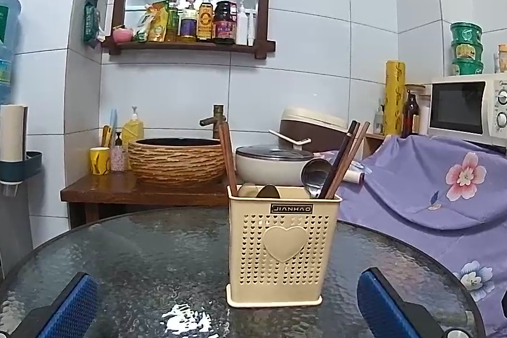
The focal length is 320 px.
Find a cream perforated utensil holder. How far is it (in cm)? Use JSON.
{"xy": [280, 239], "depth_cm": 39.5}
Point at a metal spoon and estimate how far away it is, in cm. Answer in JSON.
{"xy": [318, 169], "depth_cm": 43.5}
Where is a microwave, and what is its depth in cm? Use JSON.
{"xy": [470, 106], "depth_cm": 89.3}
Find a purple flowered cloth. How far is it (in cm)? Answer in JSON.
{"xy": [479, 211], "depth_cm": 70.3}
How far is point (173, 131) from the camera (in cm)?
144.0
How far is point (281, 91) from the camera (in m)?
1.455
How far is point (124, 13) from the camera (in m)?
1.307
